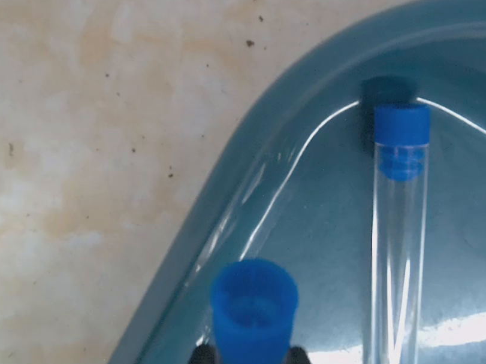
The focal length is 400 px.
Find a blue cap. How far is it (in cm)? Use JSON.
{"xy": [401, 120], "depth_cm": 11.6}
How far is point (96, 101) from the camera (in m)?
0.136
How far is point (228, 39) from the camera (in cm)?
12.8
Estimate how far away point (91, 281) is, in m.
0.147
